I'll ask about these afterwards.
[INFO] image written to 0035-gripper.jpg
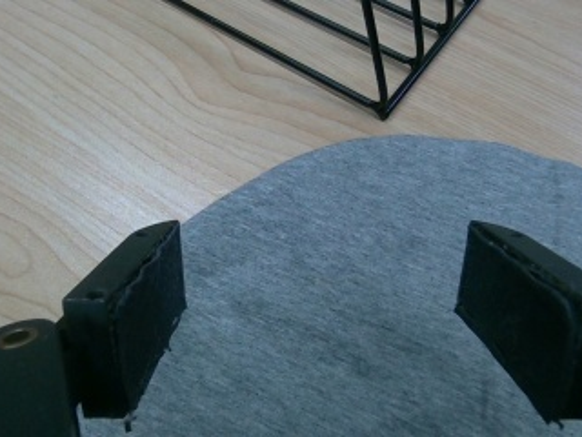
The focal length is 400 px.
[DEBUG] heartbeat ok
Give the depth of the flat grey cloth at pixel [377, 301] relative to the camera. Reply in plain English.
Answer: Around 13.0 cm.
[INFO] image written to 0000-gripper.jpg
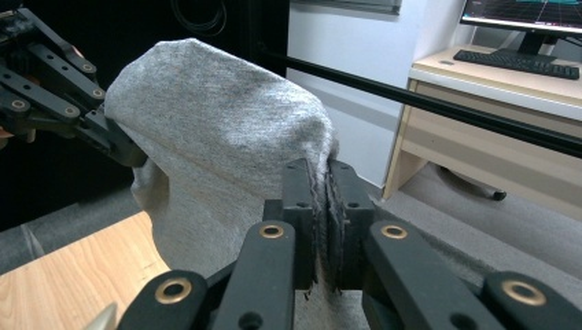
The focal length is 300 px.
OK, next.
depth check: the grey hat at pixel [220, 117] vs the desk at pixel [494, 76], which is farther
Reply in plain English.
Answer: My answer is the desk.
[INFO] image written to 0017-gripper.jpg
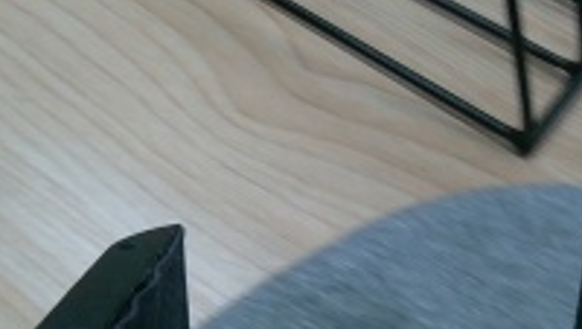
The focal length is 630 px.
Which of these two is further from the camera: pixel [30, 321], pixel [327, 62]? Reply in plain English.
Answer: Pixel [327, 62], it's more distant.
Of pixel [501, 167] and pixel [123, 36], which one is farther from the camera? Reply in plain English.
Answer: I think pixel [123, 36].
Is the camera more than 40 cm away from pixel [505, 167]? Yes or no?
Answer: No
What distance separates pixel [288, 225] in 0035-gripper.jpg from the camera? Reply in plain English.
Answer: Pixel [288, 225] in 0035-gripper.jpg sits about 13.8 cm away.
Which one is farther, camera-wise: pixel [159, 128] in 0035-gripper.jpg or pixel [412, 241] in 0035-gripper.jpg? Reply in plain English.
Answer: Pixel [159, 128] in 0035-gripper.jpg lies farther out.
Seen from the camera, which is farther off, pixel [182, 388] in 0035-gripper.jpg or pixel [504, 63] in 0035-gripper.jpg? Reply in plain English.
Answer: I'd go with pixel [504, 63] in 0035-gripper.jpg.
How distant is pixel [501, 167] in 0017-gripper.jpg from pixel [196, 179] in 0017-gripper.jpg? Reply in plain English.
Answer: That's roughly 8.2 cm.
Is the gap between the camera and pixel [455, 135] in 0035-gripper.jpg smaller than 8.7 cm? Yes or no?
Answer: No
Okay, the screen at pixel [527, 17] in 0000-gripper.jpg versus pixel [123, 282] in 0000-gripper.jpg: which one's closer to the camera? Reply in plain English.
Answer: Going with pixel [123, 282] in 0000-gripper.jpg.
